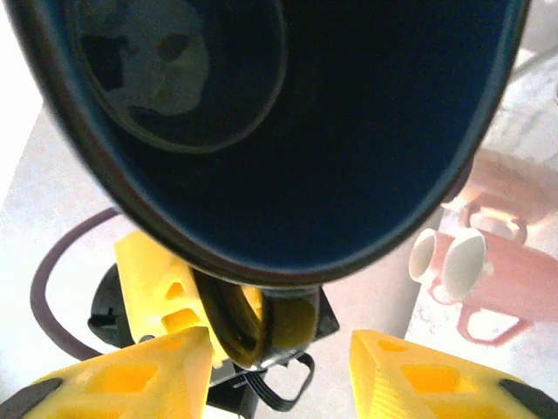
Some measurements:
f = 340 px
Question: Break down the path from the hand to the dark blue mug into its three gripper-frame parts.
Answer: 0.1 centimeters to the left; 4.5 centimeters up; 5.1 centimeters forward

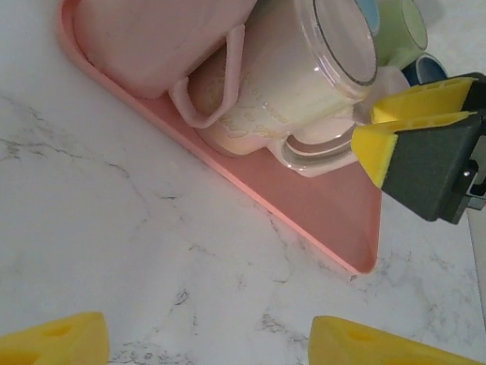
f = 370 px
Question: Break down the path from the hand to the mug at pixel column 402, row 38 into its three gripper-frame parts.
Answer: 17.8 centimeters to the right; 5.2 centimeters up; 31.6 centimeters forward

